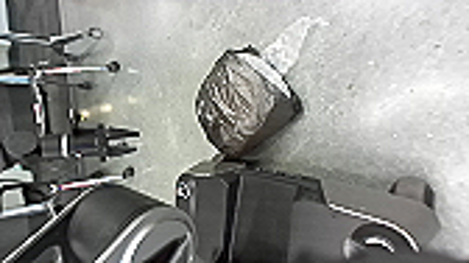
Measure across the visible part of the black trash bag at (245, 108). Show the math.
True span ≈ 25.3 cm
Edges: (209, 73), (269, 132)
Apparent span = sqrt((269 - 209)^2 + (132 - 73)^2) = 84 px
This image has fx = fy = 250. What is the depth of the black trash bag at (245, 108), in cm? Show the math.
Depth = focal length * true span / apparent span = 250 * 25.3 / 84 = 75.3 cm
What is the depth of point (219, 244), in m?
0.689
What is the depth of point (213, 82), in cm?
76.5
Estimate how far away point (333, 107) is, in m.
0.734
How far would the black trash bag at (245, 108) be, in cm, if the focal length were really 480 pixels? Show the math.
Depth = focal length * true span / apparent span = 480 * 25.3 / 84 = 144.6 cm
